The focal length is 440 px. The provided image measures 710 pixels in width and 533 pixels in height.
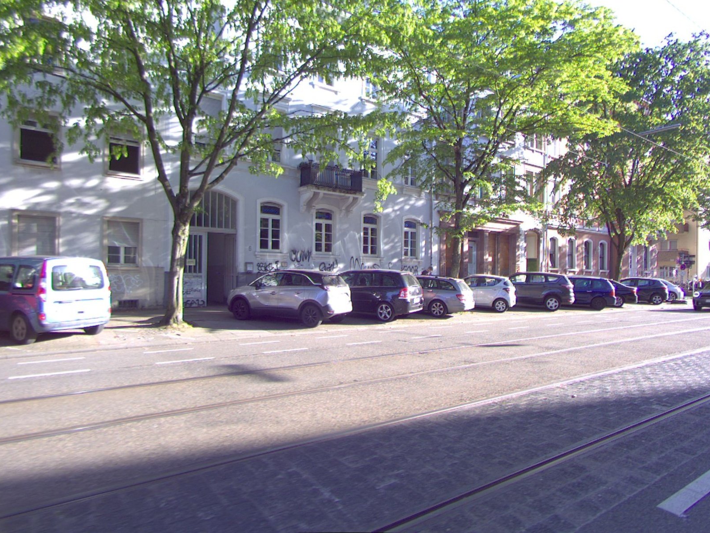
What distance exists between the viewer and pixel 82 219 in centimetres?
1442

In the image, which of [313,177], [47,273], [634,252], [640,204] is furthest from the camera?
[634,252]

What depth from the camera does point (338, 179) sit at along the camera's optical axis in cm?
1992

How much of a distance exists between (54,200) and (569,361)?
15.3 m

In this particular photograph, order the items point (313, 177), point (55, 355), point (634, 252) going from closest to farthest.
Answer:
point (55, 355)
point (313, 177)
point (634, 252)

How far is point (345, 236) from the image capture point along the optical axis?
67.4ft

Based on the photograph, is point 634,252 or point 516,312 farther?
point 634,252

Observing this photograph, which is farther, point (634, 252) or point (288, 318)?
point (634, 252)

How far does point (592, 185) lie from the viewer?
25.3 meters

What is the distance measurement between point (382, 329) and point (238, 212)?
8.63 m

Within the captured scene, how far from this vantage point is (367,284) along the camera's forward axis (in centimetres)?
1460

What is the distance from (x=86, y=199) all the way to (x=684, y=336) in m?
17.8

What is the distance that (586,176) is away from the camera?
25.1m

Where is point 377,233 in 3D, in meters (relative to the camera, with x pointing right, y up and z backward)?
(1.12, 1.59, -21.82)

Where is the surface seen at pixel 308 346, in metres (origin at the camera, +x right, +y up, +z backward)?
(-0.98, -1.62, -9.20)

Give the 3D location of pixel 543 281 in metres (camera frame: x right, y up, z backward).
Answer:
(8.70, -0.66, -20.32)

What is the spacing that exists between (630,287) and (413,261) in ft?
38.5

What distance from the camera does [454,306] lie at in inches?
621

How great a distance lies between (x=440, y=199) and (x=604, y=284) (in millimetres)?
9182

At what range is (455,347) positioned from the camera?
895cm

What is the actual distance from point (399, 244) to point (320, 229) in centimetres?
468

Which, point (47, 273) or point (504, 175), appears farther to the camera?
point (504, 175)

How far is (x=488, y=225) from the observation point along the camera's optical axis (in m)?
26.7
